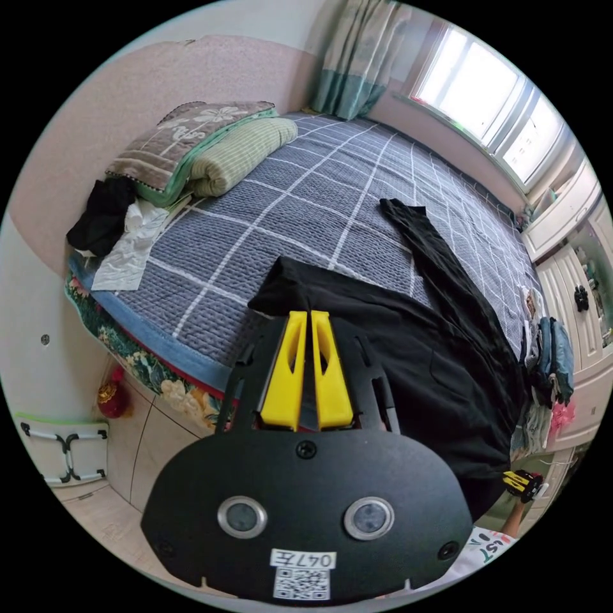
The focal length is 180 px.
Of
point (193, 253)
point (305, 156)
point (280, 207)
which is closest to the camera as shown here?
point (193, 253)

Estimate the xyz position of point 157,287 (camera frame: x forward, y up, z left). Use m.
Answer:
(0.267, 0.045, 0.290)

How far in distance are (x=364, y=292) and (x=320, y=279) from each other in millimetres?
93

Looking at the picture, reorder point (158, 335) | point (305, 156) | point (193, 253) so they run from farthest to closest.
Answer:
point (305, 156)
point (193, 253)
point (158, 335)

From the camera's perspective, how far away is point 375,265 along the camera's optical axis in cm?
38.3

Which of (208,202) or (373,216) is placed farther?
(373,216)

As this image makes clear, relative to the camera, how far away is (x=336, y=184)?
473 mm

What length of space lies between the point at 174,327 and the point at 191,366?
74mm

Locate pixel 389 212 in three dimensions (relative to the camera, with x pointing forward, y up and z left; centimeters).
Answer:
(46.1, 29.2, -23.8)

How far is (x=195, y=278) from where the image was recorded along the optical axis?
0.289 metres

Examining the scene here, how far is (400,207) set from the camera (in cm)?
48.0

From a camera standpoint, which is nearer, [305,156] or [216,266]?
[216,266]

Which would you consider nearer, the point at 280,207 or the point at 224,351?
the point at 224,351

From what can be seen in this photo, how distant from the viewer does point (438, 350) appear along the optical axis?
0.337 metres

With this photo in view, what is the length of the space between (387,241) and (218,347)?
1.482 ft

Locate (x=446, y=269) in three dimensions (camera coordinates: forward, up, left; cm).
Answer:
(43.4, 12.1, -40.5)

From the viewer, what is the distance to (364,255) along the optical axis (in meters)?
0.387

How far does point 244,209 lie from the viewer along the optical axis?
36.9cm

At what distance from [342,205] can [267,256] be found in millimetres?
271

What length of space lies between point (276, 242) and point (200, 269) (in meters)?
0.158

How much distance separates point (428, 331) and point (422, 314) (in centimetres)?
4.0

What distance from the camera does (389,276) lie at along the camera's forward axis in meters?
0.384

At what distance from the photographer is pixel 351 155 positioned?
60.0 cm
